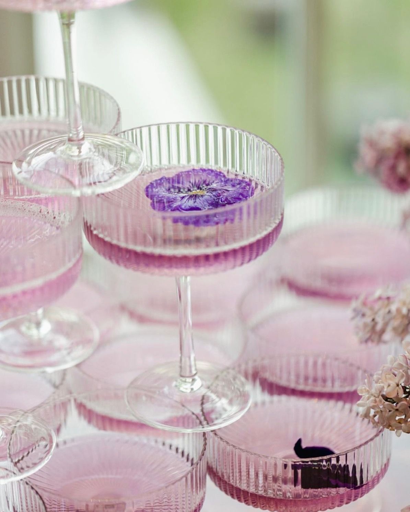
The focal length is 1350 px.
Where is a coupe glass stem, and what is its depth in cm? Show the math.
Location: (71, 78)
Edge pixels: (65, 12), (76, 142)
Apparent size = sqrt((76 - 65)^2 + (142 - 12)^2) = 130 px
Actual size ≈ 6.6 cm
Distance = focal length * actual size / apparent size = 1350 * 6.6 / 130 = 68.5 cm
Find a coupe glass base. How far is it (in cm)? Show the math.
Location: (79, 164)
Edge pixels: (13, 168), (143, 161)
Apparent size = sqrt((143 - 13)^2 + (168 - 161)^2) = 130 px
Actual size ≈ 6.6 cm
Distance = focal length * actual size / apparent size = 1350 * 6.6 / 130 = 68.5 cm
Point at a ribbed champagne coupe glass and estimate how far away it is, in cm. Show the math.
Location: (191, 237)
Edge pixels: (178, 427), (199, 125)
Apparent size = sqrt((199 - 178)^2 + (427 - 125)^2) = 303 px
Actual size ≈ 15.3 cm
Distance = focal length * actual size / apparent size = 1350 * 15.3 / 303 = 68.2 cm
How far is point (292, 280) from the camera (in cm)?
90.3
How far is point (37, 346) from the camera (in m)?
0.802
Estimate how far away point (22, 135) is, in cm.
78.7
